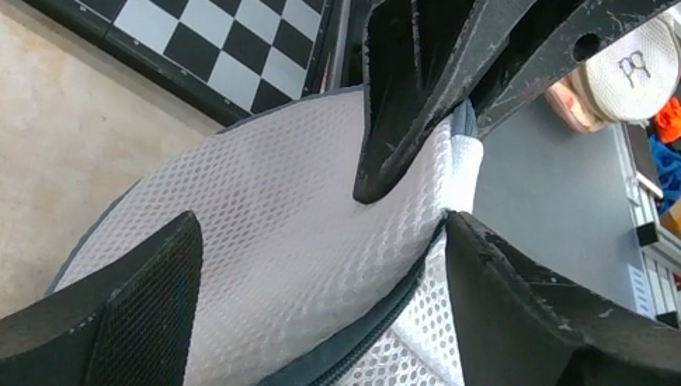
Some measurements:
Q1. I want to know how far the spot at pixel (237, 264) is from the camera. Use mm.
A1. Somewhere near 197 mm.

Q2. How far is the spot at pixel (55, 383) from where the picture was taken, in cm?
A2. The spot at pixel (55, 383) sits about 6.9 cm away.

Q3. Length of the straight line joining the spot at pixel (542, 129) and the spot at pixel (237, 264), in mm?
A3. Approximately 640 mm.

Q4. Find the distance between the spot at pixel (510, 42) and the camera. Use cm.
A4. It's 18.5 cm away.

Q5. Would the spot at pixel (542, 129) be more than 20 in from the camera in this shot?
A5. yes

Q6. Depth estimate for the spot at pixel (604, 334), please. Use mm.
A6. Maybe 79 mm.

